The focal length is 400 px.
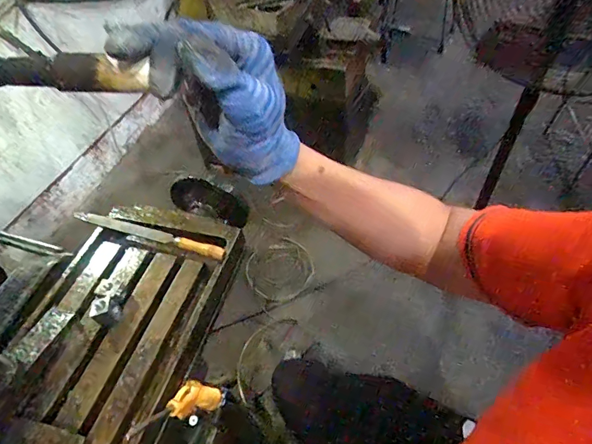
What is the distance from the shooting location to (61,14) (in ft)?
5.41

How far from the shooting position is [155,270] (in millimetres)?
592

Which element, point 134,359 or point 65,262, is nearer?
point 134,359

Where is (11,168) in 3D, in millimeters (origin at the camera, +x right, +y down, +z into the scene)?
(-1137, -214, 1586)

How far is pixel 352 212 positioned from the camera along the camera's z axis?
0.35 m

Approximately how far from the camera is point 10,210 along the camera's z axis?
1.62 metres

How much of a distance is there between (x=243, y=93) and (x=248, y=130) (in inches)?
1.20

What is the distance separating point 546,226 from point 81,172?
202.2 cm

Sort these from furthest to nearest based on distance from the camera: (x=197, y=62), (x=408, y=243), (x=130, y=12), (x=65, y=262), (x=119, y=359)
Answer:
1. (x=130, y=12)
2. (x=65, y=262)
3. (x=119, y=359)
4. (x=408, y=243)
5. (x=197, y=62)

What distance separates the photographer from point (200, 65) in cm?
21.0

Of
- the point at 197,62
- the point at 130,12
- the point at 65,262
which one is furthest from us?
the point at 130,12

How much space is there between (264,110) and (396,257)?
0.21 metres

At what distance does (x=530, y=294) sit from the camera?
34.2 cm

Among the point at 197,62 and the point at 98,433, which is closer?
the point at 197,62

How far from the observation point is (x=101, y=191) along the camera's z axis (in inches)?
82.32

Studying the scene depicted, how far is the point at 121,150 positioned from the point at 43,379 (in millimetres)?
1858

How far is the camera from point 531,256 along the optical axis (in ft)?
1.08

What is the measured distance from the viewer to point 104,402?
485 mm

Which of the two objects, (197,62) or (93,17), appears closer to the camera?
(197,62)

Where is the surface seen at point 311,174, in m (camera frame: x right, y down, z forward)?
(0.012, -0.037, 0.312)

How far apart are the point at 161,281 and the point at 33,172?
1.44m

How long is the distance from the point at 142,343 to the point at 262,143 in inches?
15.19

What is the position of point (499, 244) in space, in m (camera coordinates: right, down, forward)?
(0.174, 0.019, 0.338)
